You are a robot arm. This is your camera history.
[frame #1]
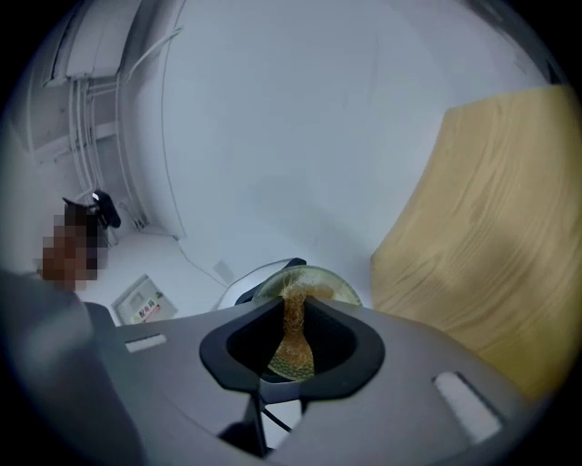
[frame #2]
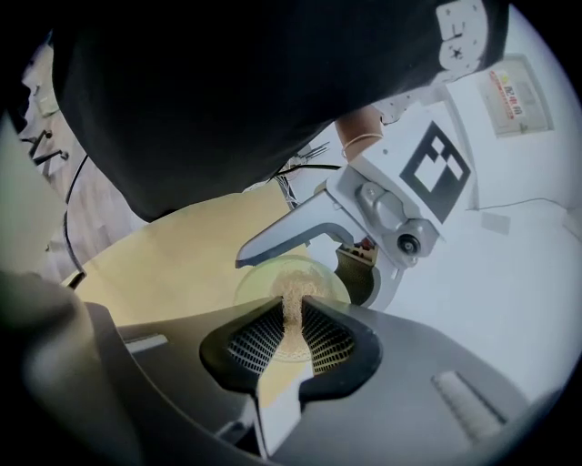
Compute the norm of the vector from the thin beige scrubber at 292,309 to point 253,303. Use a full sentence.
The real-world distance between the thin beige scrubber at 292,309 and point 253,303 is approximately 4cm.
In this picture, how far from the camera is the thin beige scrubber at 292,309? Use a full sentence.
The thin beige scrubber at 292,309 lies at roughly 11cm from the camera.
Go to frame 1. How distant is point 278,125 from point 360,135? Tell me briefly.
Measured point to point, point 360,135 and point 278,125 are 28cm apart.
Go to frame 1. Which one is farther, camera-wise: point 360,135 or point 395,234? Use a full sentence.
Of the pair point 360,135 and point 395,234, the one farther out is point 395,234.
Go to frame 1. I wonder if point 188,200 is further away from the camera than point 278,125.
Yes
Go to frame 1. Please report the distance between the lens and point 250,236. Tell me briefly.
Point 250,236 is at a depth of 76cm.
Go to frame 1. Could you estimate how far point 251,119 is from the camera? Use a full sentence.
The distance between the camera and point 251,119 comes out to 43cm.
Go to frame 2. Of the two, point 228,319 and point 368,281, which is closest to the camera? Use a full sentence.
Between point 228,319 and point 368,281, the one that comes first in depth is point 228,319.
